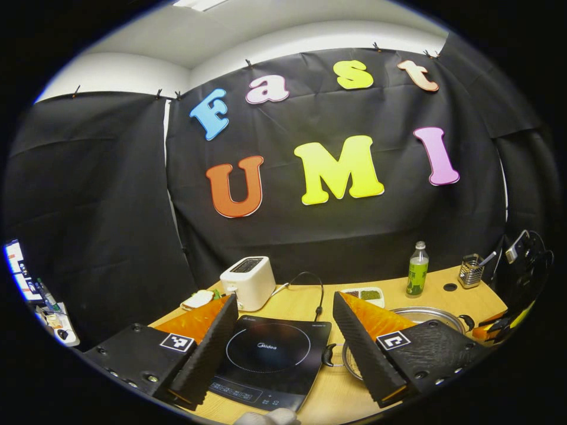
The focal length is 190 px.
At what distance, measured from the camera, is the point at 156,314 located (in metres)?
0.669

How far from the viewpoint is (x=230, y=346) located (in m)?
0.312

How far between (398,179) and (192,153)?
0.973 m

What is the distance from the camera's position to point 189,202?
34.34 inches

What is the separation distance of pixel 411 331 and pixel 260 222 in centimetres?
75.1

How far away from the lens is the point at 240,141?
79.2 centimetres

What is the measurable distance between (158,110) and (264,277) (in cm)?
122.3

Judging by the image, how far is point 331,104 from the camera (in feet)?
2.239

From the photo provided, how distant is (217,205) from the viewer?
83.9 centimetres

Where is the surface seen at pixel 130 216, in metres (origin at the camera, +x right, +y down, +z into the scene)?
(-0.737, 0.018, 0.687)

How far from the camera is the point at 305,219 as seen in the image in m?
0.749

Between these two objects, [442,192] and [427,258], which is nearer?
[427,258]

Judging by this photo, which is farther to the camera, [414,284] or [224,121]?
[224,121]

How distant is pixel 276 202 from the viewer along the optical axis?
0.773 meters

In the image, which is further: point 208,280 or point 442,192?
point 208,280

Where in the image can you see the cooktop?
(266, 360)

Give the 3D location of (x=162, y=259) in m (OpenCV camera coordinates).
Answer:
(-0.617, 0.265, 0.788)

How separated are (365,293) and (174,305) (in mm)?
921
